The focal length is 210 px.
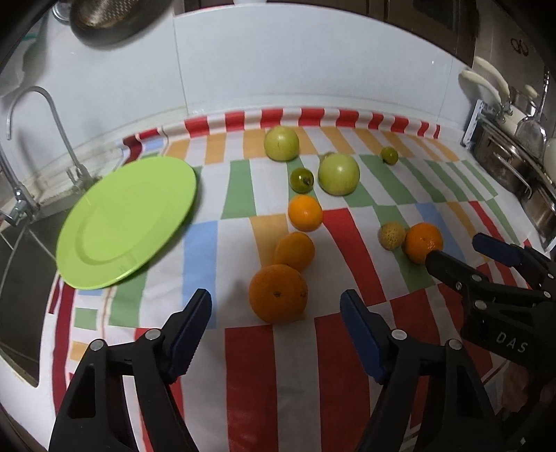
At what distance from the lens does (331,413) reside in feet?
0.348

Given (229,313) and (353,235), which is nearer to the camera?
(229,313)

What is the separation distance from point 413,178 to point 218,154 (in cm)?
30.3

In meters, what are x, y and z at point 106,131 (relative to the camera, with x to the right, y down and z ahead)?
(-0.352, -0.218, 0.301)

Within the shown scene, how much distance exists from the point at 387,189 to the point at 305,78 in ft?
0.824

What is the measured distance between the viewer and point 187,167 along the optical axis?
9.84 inches

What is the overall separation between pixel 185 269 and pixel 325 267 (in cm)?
12.5

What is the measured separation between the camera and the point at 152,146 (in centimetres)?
34.0

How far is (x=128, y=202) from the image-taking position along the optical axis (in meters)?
0.236

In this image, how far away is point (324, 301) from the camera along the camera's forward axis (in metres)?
0.161

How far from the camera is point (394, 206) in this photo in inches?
9.07

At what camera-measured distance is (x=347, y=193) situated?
9.19 inches

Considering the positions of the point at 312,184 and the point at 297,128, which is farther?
the point at 297,128

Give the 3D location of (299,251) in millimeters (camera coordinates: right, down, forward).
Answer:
(19, 12, 165)

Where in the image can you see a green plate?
(125, 223)

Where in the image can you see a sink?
(21,271)

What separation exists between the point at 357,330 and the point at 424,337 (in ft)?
0.362

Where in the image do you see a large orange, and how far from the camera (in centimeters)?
(278,292), 13.2 centimeters

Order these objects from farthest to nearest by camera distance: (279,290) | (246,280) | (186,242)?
(186,242) → (246,280) → (279,290)

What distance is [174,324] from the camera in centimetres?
7.7
